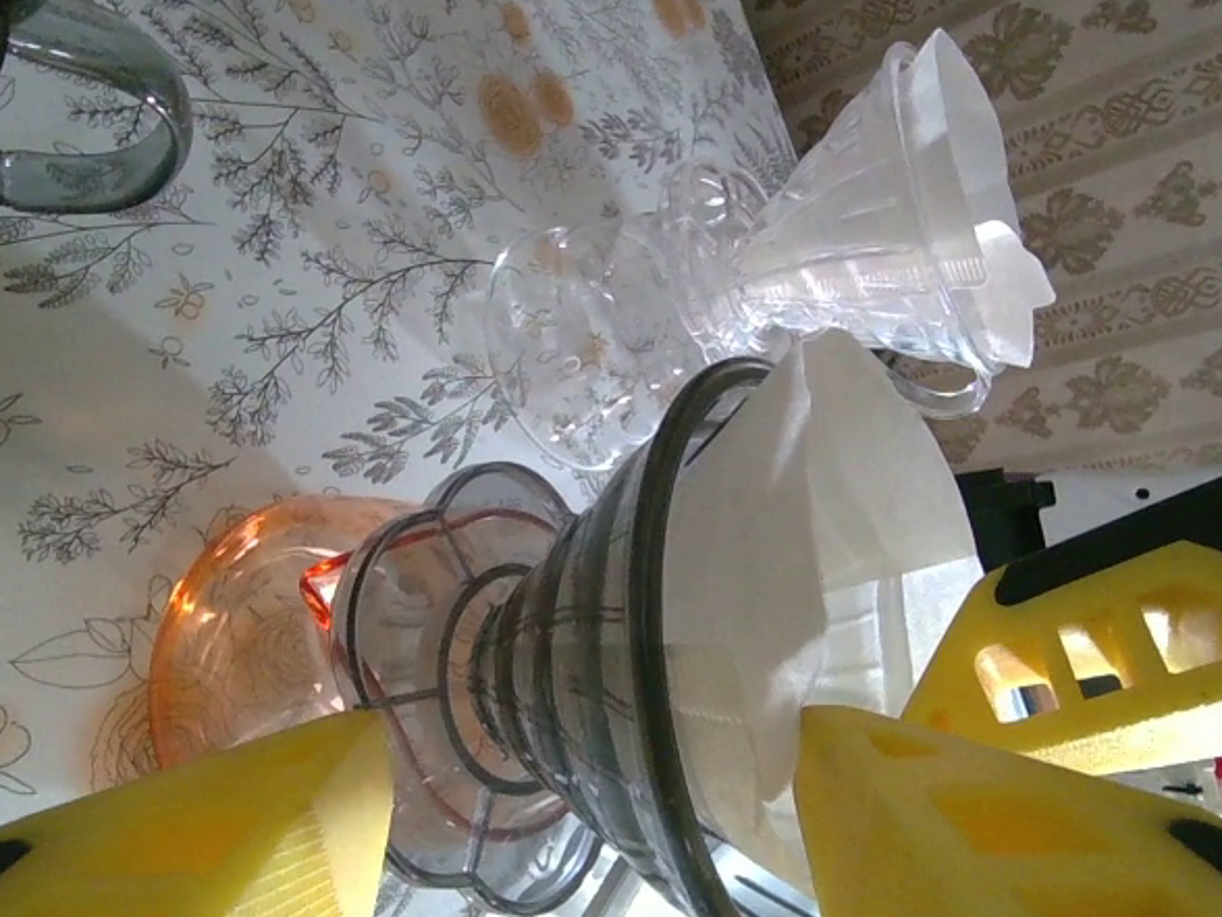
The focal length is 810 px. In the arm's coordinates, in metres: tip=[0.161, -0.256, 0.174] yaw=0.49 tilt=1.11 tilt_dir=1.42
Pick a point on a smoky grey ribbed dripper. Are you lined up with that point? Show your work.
Smoky grey ribbed dripper: at (551, 656)
Going straight down, the gripper lands at: (78, 746)
Gap right in the picture ≈ 0.021 m
Gap up in the picture ≈ 0.014 m
Picture right, in the arm's axes = (cos(yaw), sin(yaw)) = (cos(0.49), sin(0.49)) = (0.882, 0.471)
Picture up, in the arm's axes = (-sin(yaw), cos(yaw)) = (-0.471, 0.882)
Move = gap right × picture right + gap up × picture up = 0.021 × (0.882, 0.471) + 0.014 × (-0.471, 0.882) = (0.012, 0.022) m
Goal = tip + move = (0.161, -0.256) + (0.012, 0.022) = (0.173, -0.234) m
Distance to move = √(0.012² + 0.022²) = 0.025 m
Lined up (within 0.02 m)? 0.025 ≥ 0.02, so no
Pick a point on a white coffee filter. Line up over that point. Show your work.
White coffee filter: at (821, 510)
Going straight down, the gripper lands at: (78, 746)
Gap right in the picture ≈ 0.026 m
Gap up in the picture ≈ 0.030 m
Picture right, in the arm's axes = (cos(yaw), sin(yaw)) = (cos(0.49), sin(0.49)) = (0.882, 0.471)
Picture up, in the arm's axes = (-sin(yaw), cos(yaw)) = (-0.471, 0.882)
Move = gap right × picture right + gap up × picture up = 0.026 × (0.882, 0.471) + 0.030 × (-0.471, 0.882) = (0.009, 0.039) m
Goal = tip + move = (0.161, -0.256) + (0.009, 0.039) = (0.170, -0.217) m
Distance to move = √(0.009² + 0.039²) = 0.040 m
Lined up to begin with (within 0.02 m)? 0.040 ≥ 0.02, so no
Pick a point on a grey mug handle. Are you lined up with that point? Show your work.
Grey mug handle: at (94, 105)
Going straight down, the gripper lands at: (78, 746)
Gap right in the picture ≈ -0.029 m
Gap up in the picture ≈ 0.171 m
Picture right, in the arm's axes = (cos(yaw), sin(yaw)) = (cos(0.49), sin(0.49)) = (0.882, 0.471)
Picture up, in the arm's axes = (-sin(yaw), cos(yaw)) = (-0.471, 0.882)
Move = gap right × picture right + gap up × picture up = -0.029 × (0.882, 0.471) + 0.171 × (-0.471, 0.882) = (-0.106, 0.137) m
Goal = tip + move = (0.161, -0.256) + (-0.106, 0.137) = (0.055, -0.119) m
Distance to move = √((-0.106)² + 0.137²) = 0.173 m
Lined up (within 0.02 m)? 0.173 ≥ 0.02, so no
